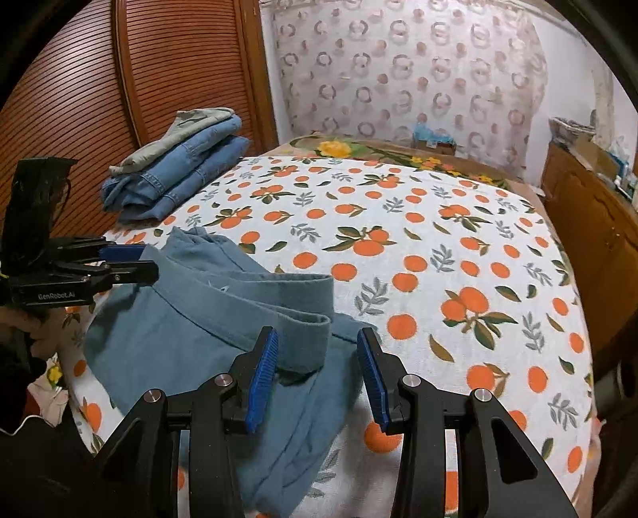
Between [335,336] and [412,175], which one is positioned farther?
[412,175]

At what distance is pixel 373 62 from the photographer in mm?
1390

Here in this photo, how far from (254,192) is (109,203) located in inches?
11.60

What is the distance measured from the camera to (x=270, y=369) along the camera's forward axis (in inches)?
4.04

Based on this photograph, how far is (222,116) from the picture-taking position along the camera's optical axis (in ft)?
1.335

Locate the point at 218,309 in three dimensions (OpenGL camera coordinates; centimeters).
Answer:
(-7.1, -2.3, -17.5)

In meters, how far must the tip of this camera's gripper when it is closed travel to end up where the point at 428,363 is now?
0.078

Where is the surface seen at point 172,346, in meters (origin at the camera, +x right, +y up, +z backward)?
(-0.106, -0.052, -0.164)

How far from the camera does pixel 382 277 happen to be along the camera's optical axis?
8.19 inches

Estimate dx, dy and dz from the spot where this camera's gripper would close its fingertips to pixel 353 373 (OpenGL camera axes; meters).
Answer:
(0.022, -0.022, -0.017)

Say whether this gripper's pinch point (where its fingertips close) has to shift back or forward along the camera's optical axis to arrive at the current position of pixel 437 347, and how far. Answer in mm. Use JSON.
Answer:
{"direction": "forward", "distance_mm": 27}

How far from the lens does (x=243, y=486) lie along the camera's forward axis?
9.4 centimetres

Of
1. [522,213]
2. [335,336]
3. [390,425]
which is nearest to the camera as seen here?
[390,425]

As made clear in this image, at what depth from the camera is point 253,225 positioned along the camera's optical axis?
0.953ft

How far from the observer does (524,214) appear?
264 mm

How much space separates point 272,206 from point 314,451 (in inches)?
11.02

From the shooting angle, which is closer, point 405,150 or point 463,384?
point 463,384

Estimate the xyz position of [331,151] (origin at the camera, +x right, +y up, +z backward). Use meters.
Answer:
(0.082, 0.659, -1.230)

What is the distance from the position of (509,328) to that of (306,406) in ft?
0.535

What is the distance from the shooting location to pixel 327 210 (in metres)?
0.294

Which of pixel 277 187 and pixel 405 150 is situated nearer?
pixel 277 187

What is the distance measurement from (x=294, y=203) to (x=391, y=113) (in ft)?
6.204

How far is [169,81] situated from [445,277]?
1127mm

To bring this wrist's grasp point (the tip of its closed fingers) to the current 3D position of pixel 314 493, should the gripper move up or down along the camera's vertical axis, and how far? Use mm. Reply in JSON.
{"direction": "down", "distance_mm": 83}

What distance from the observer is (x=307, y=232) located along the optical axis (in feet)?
0.868

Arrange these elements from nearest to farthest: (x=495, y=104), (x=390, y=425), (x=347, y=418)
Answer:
(x=390, y=425) < (x=347, y=418) < (x=495, y=104)

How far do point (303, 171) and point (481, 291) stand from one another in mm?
324
